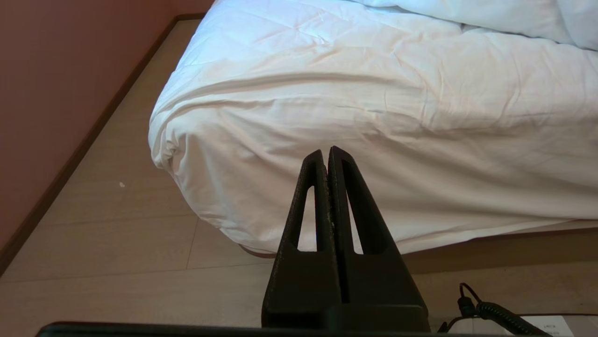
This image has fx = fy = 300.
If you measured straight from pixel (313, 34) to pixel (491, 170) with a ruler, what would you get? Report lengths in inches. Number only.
15.0
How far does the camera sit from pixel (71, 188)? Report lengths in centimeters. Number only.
115.6
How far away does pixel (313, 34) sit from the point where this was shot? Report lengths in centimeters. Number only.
56.4
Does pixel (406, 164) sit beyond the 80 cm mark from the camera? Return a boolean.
False
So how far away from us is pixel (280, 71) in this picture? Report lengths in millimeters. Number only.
452
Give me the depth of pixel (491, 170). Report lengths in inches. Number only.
18.2
